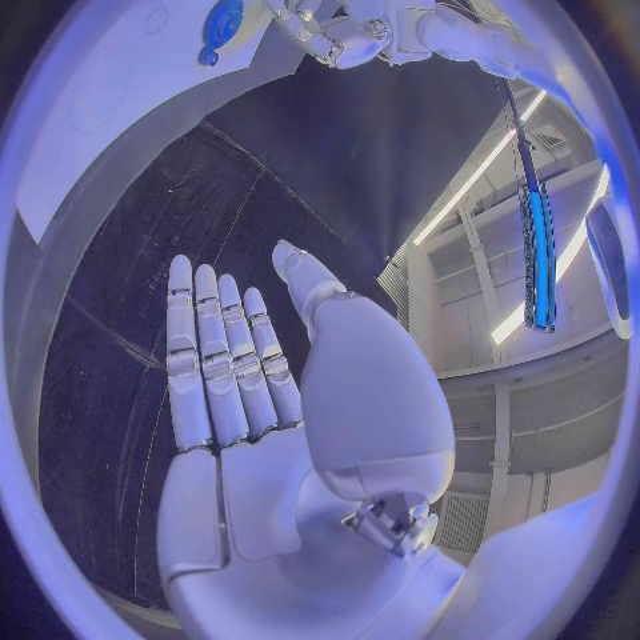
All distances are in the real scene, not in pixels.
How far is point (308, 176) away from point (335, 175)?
0.417ft

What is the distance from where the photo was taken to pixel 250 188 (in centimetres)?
68.9

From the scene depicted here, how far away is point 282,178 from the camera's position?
741 millimetres

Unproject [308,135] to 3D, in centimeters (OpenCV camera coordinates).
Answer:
(-1.9, -63.8, 62.2)

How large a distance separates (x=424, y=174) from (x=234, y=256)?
39.38 inches

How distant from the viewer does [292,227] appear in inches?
30.74

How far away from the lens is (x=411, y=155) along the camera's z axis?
670 millimetres

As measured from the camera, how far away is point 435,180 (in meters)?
0.746

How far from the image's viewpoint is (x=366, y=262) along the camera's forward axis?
1113 mm

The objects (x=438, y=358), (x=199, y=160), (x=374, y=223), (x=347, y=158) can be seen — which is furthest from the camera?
(x=438, y=358)

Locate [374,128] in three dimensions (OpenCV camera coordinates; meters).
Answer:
(0.271, -0.681, 0.600)

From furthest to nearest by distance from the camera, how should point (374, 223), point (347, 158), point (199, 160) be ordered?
point (374, 223), point (347, 158), point (199, 160)

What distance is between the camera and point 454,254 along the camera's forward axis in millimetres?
2422

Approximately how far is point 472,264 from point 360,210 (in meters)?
2.519

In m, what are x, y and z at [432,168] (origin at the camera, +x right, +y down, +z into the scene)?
(0.638, -0.644, 0.702)

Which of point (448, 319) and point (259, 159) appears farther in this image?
point (448, 319)

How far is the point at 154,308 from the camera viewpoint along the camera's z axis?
475 mm

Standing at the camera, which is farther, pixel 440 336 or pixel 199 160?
pixel 440 336

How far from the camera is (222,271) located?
2.012 ft

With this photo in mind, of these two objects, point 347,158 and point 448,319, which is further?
point 448,319

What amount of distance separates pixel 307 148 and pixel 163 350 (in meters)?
0.865

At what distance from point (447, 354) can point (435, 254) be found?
4.902 ft

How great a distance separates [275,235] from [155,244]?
482mm
